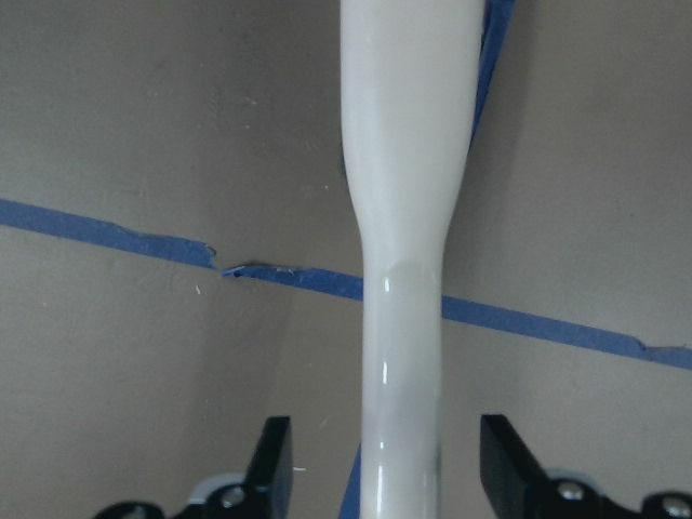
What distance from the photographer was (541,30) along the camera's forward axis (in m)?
0.18

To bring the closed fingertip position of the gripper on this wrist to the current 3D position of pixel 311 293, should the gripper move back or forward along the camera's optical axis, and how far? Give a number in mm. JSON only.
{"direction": "forward", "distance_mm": 46}

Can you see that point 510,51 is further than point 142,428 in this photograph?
No

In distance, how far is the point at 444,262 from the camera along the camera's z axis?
206mm

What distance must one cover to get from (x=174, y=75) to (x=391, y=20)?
8.9 cm

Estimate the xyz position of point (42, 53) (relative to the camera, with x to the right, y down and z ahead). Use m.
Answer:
(-0.109, -0.072, 0.175)

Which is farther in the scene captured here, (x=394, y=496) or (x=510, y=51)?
(x=510, y=51)

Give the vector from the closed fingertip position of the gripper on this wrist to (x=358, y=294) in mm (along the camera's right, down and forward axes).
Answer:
(-8, -44, 48)

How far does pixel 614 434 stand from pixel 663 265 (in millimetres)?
84

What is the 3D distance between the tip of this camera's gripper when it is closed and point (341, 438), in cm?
7.1

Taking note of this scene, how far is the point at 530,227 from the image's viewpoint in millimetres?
205

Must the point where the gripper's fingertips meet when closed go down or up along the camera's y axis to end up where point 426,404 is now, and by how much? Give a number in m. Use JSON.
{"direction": "up", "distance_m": 0.018}

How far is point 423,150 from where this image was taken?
0.14 metres

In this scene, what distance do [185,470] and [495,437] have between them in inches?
5.92

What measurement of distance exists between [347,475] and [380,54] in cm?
18.3

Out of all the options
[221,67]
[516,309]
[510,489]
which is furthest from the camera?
[516,309]

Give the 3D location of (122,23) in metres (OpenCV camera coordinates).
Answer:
(-0.080, -0.082, 0.174)

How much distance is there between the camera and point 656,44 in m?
0.19

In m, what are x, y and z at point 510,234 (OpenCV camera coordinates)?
(0.065, -0.009, 0.205)

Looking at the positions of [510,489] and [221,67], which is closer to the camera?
[510,489]

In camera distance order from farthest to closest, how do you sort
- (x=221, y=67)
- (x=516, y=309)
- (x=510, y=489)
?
(x=516, y=309)
(x=221, y=67)
(x=510, y=489)

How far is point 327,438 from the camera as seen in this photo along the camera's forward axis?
8.84 inches

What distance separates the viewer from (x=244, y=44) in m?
0.18

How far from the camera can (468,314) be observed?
0.21m

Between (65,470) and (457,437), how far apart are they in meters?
0.18

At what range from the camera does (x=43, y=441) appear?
0.21 m

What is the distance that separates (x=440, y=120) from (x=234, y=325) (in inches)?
4.73
